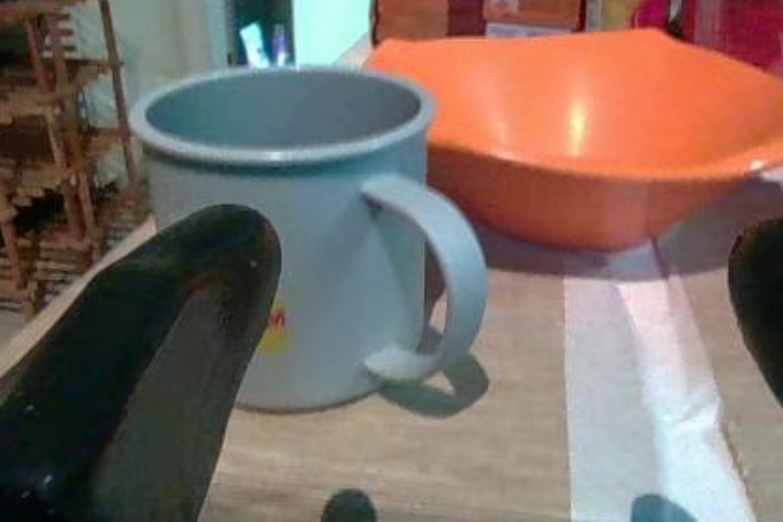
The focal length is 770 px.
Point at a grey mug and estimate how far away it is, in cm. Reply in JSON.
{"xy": [295, 228], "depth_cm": 19.0}
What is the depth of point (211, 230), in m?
0.090
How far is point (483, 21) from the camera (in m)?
0.576
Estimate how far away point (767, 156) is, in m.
0.256
